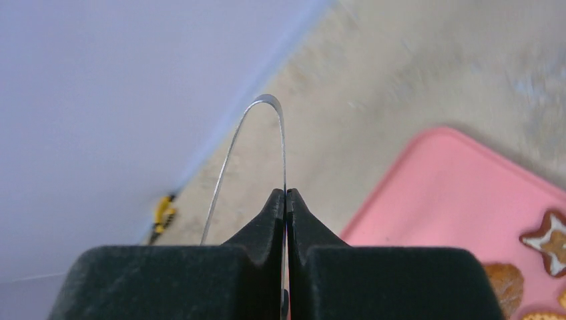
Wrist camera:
Question: Work out which of the spot at (53, 58) and the spot at (267, 30) is closer to the camera. Answer in a sentence.
Answer: In the comparison between the spot at (53, 58) and the spot at (267, 30), the closer to the camera is the spot at (53, 58).

Question: Say whether the spot at (299, 206) sits closer to the lens than the spot at (114, 264) does. Answer yes or no.
Answer: no

Question: As seen in the photo, which lies farther from the camera: the spot at (502, 189) or the spot at (155, 190)? Answer in a sentence.
Answer: Comparing how far the spot at (502, 189) and the spot at (155, 190) are from the camera, the farther is the spot at (155, 190).

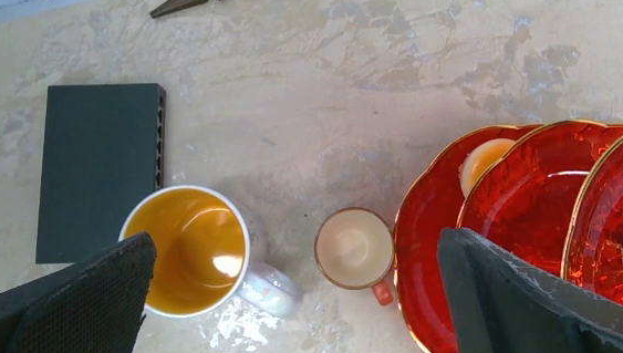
Question: Work out which of the spot at (51, 268) and the spot at (553, 283) is closer to the camera. Answer in a sentence.
Answer: In the comparison between the spot at (51, 268) and the spot at (553, 283), the closer to the camera is the spot at (553, 283).

Question: Say whether the spot at (621, 308) sits closer to the lens than the spot at (196, 344) does. Answer yes or no.
Answer: yes

